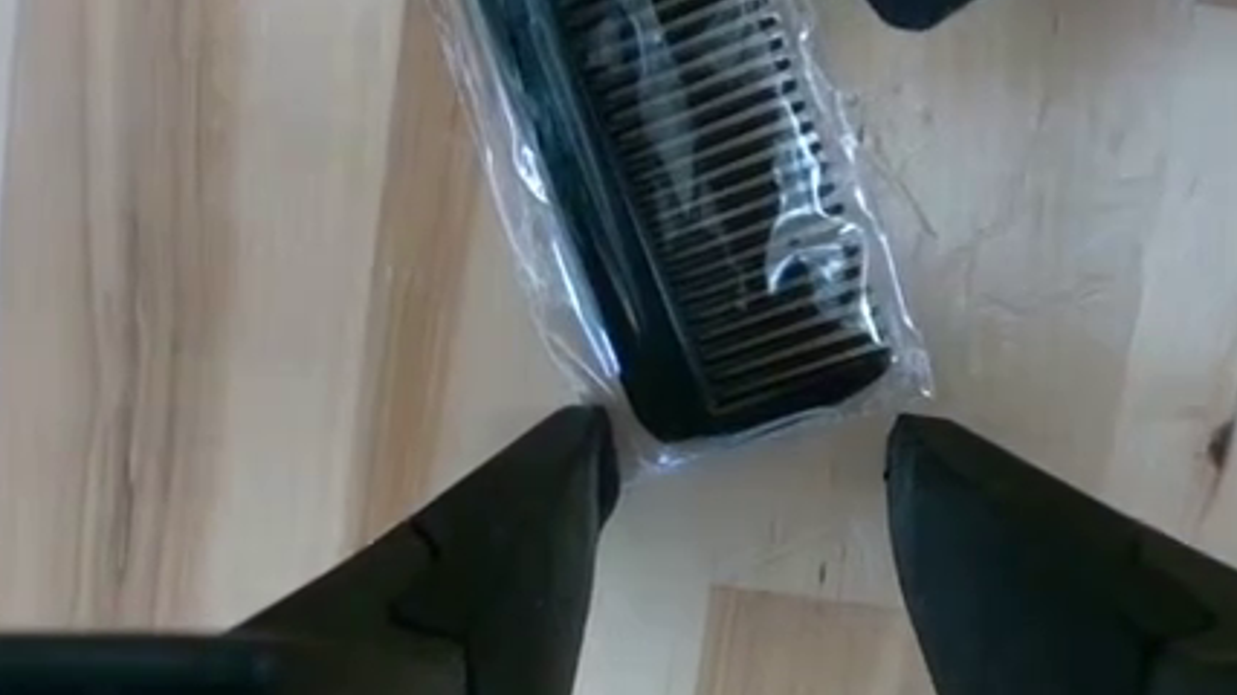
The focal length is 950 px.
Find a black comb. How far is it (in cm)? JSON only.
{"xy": [630, 7], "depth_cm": 8.5}
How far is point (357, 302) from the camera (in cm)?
8.5
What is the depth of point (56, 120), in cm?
8.3
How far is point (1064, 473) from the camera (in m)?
0.090
